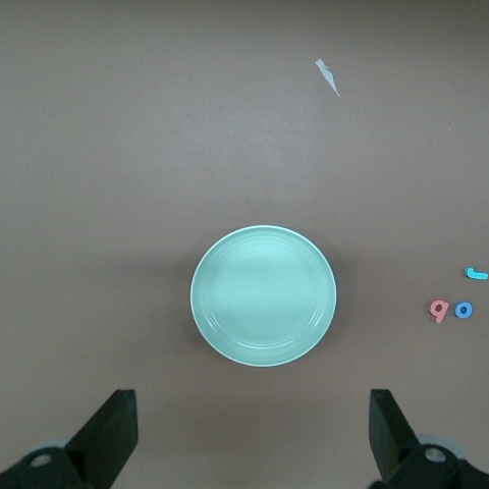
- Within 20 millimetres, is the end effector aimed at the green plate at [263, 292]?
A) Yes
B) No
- B)
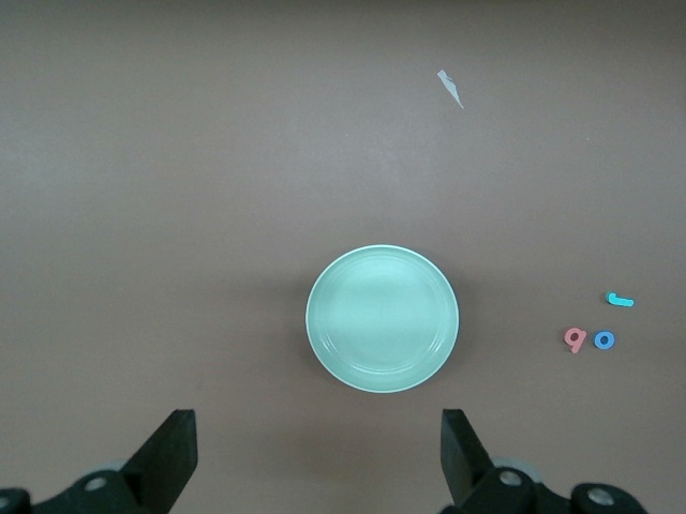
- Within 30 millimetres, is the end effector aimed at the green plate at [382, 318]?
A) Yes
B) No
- B)
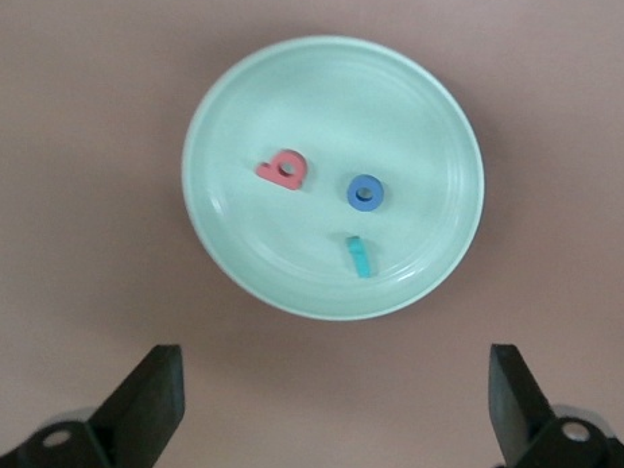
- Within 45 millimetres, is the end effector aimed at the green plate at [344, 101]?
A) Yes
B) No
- B)
